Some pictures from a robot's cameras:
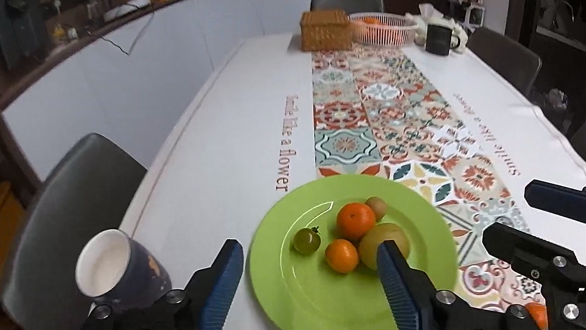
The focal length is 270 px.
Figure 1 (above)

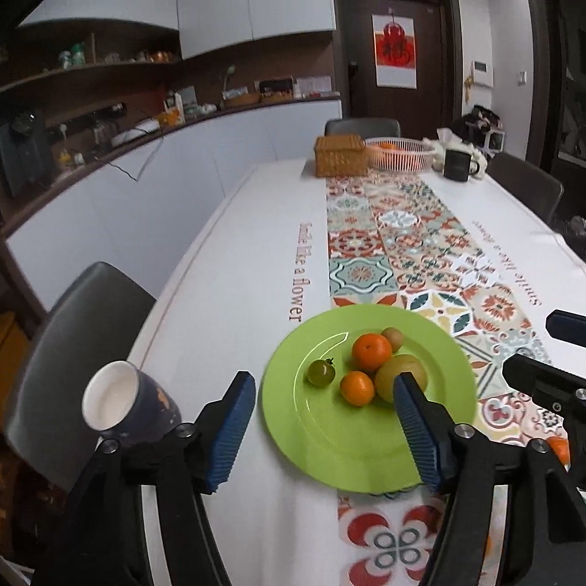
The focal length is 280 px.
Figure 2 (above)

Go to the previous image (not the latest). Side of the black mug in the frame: right.
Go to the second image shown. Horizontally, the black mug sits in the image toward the right.
